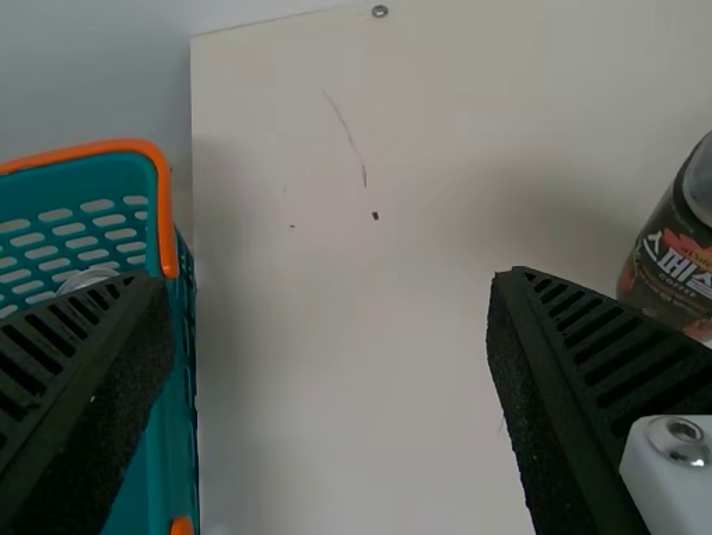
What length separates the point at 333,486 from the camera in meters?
0.304

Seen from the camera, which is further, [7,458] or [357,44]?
[357,44]

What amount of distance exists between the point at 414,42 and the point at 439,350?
265 millimetres

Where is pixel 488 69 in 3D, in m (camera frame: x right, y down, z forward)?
(0.106, -0.157, 0.423)

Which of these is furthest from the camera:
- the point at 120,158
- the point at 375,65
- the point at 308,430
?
the point at 375,65

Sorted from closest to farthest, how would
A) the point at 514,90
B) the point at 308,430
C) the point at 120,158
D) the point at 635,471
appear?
the point at 635,471 → the point at 308,430 → the point at 120,158 → the point at 514,90

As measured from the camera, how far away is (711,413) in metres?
0.076

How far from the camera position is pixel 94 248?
45.9 centimetres

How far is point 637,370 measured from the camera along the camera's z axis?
84 mm

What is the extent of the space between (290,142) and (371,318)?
158mm

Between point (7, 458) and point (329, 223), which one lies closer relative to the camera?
point (7, 458)

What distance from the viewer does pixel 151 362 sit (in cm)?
11.1

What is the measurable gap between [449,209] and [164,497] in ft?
0.786

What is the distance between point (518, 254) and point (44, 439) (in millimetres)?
314

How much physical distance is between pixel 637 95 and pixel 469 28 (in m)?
0.145

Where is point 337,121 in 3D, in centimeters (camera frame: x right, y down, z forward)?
(-1.4, -11.4, 41.8)

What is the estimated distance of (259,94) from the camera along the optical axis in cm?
44.1

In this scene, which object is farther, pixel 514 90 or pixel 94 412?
pixel 514 90

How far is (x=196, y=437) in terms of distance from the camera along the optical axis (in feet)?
1.074

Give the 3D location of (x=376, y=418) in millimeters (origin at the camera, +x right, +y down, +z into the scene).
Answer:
(12, 86, 317)

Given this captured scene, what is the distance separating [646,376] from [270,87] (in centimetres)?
41.2

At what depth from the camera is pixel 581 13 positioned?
43.8 centimetres

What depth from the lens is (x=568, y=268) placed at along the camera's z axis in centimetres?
34.3
